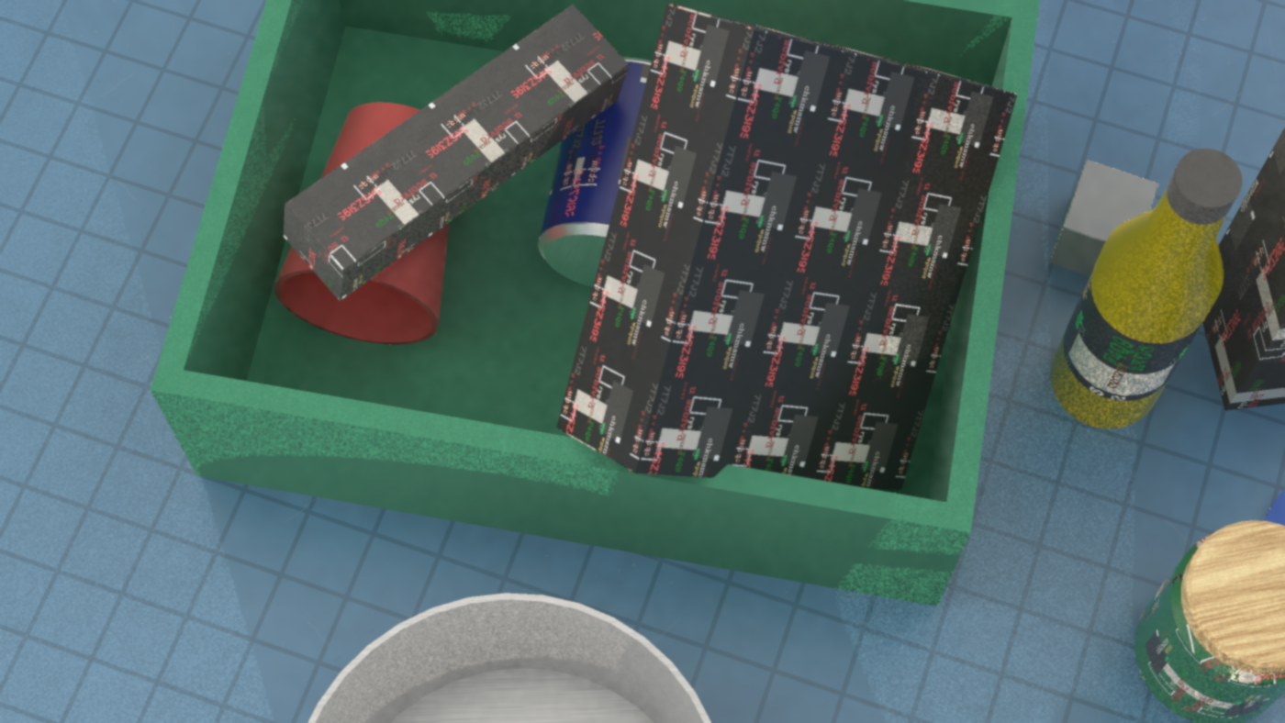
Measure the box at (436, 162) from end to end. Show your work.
Physical size ≈ 19.6 cm
Endpoints: (303, 259), (606, 40)
Size in the image = √((606 - 303)² + (259 - 40)²) = 374 px
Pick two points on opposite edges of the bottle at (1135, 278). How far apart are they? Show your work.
Physical size ≈ 5.8 cm
Endpoints: (1097, 259), (1207, 314)
Size in the image = √((1207 - 1097)² + (314 - 259)²) = 123 px
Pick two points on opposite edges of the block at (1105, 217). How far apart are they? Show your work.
Physical size ≈ 6.1 cm
Endpoints: (1085, 275), (1122, 171)
Size in the image = √((1122 - 1085)² + (275 - 171)²) = 110 px
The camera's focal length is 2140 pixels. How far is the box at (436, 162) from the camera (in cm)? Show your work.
Distance = focal length · physical size / size in the image = 2140 · 19.6 / 374 = 112.1 cm
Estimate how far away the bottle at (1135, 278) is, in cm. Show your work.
Distance = focal length · physical size / size in the image = 2140 · 5.8 / 123 = 100.9 cm
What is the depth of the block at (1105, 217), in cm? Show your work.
Distance = focal length · physical size / size in the image = 2140 · 6.1 / 110 = 118.7 cm
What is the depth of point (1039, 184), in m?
1.218
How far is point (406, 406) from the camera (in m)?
1.159
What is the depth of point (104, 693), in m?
1.099
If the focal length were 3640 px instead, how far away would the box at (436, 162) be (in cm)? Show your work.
Distance = focal length · physical size / size in the image = 3640 · 19.6 / 374 = 190.8 cm
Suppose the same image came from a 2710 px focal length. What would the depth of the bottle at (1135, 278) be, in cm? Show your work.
Distance = focal length · physical size / size in the image = 2710 · 5.8 / 123 = 127.8 cm
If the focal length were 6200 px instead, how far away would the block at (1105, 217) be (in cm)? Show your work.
Distance = focal length · physical size / size in the image = 6200 · 6.1 / 110 = 343.8 cm
